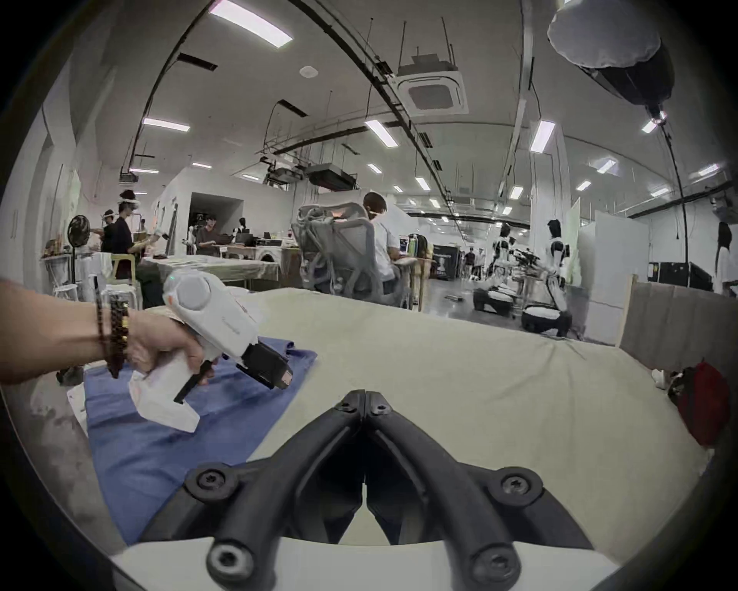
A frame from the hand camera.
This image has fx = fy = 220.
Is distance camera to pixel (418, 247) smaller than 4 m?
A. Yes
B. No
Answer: A.
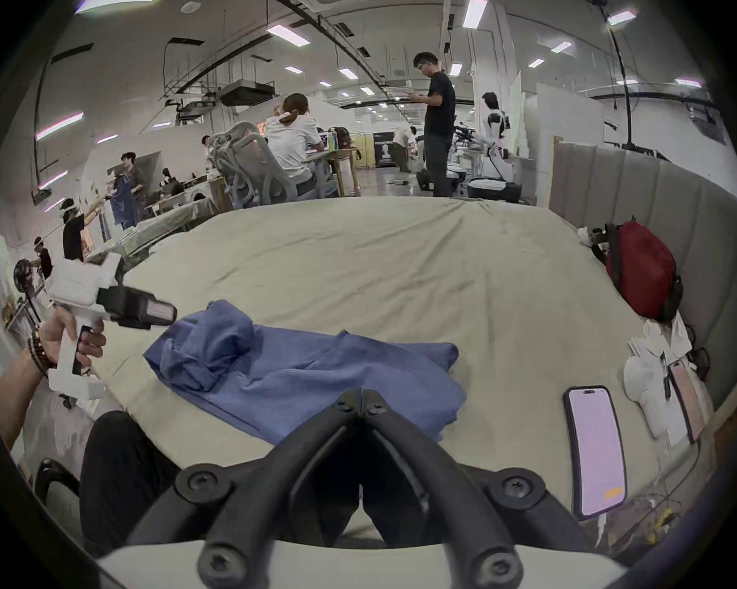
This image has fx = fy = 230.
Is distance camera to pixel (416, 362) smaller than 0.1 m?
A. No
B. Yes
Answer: A.
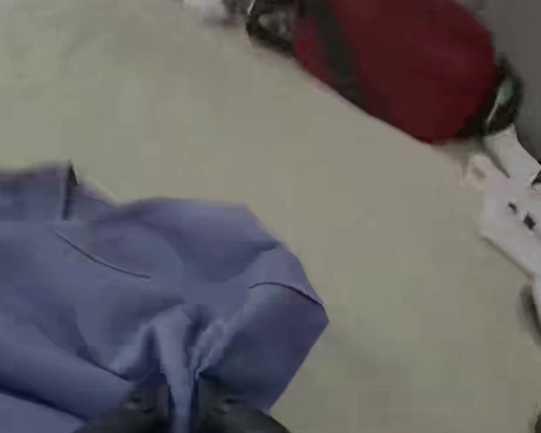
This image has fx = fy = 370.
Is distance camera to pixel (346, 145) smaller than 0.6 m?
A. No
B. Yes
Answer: B.
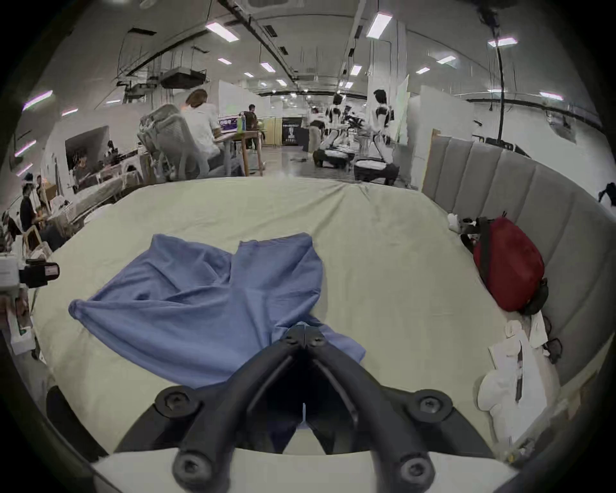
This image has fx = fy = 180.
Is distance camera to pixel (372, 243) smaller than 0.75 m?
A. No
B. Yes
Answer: B.
